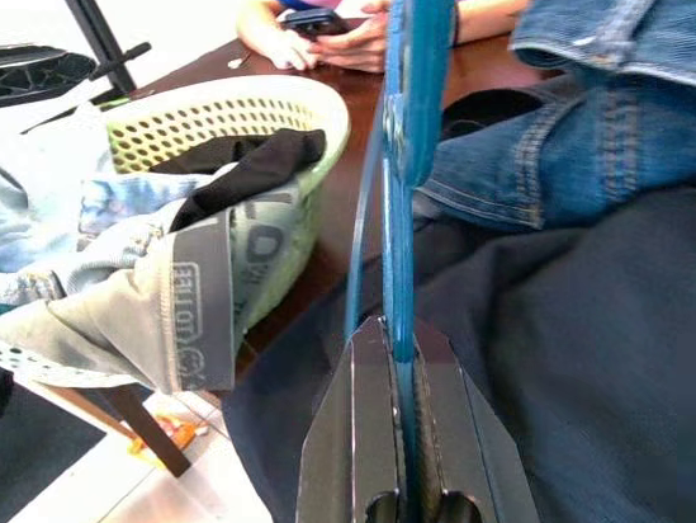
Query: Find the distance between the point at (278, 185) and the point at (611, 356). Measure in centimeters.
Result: 16.3 cm
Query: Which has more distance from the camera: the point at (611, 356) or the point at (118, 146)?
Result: the point at (118, 146)
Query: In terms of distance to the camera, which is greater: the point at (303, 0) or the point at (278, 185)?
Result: the point at (303, 0)
